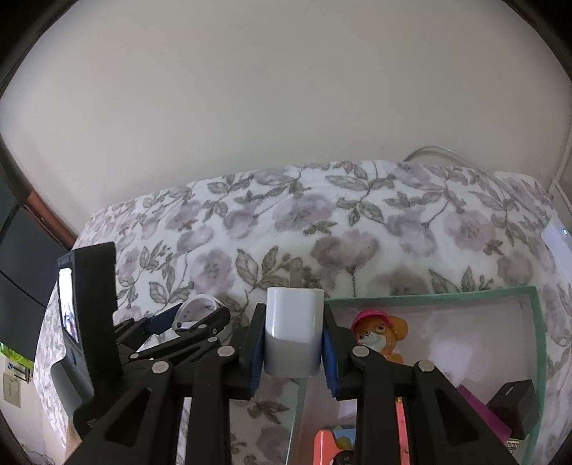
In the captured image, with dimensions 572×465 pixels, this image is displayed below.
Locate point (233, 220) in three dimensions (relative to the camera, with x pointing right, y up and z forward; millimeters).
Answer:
(-78, 43, 296)

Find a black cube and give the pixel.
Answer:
(513, 404)

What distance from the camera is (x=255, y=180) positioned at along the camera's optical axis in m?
0.34

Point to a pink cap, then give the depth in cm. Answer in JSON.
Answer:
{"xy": [369, 313], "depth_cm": 14.7}

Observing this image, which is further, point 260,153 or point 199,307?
point 260,153

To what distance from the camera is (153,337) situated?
0.731 feet

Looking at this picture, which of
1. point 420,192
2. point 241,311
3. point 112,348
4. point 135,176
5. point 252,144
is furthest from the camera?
point 135,176

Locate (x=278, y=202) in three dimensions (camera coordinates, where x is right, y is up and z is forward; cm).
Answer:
(-1.6, 6.7, 29.3)

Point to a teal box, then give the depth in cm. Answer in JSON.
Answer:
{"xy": [429, 299], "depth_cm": 15.0}

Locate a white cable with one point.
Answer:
(440, 152)

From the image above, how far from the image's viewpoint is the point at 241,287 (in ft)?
0.77

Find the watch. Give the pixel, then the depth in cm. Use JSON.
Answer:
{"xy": [200, 308], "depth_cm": 22.8}

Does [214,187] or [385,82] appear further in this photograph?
[214,187]

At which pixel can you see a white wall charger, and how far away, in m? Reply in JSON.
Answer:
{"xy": [292, 336], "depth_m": 0.096}

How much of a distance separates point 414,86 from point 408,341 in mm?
324

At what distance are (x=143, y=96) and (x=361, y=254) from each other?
47.1 centimetres

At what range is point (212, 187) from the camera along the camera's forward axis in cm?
36.2

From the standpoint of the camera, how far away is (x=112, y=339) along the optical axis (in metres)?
0.08

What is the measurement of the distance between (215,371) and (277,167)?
32.9cm

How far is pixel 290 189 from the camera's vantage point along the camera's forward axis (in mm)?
302

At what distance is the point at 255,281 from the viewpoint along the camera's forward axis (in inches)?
9.19

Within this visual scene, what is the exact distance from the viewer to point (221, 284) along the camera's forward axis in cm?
24.3

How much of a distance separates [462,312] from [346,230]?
0.501ft
